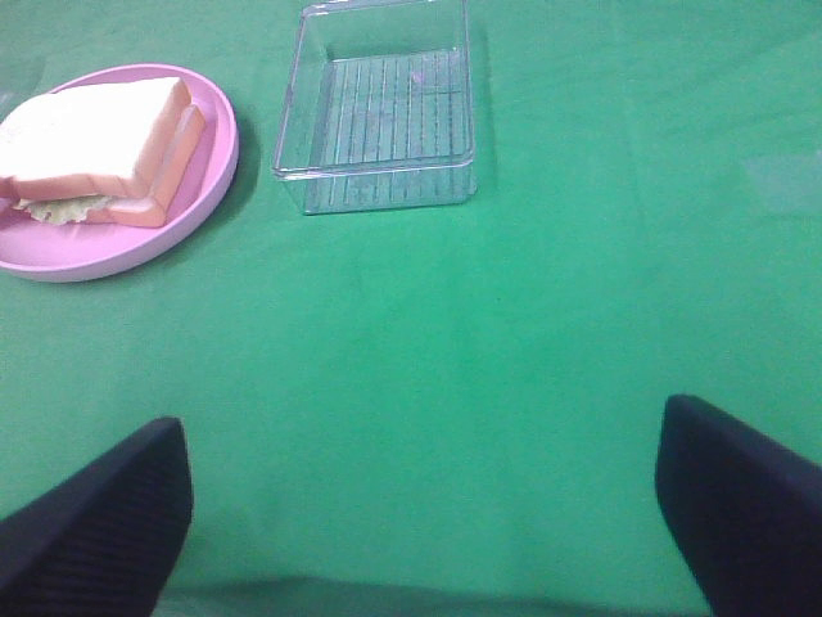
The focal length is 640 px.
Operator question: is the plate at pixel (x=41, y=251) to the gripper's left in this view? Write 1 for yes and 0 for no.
1
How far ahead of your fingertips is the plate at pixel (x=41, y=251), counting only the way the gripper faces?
33.0 cm
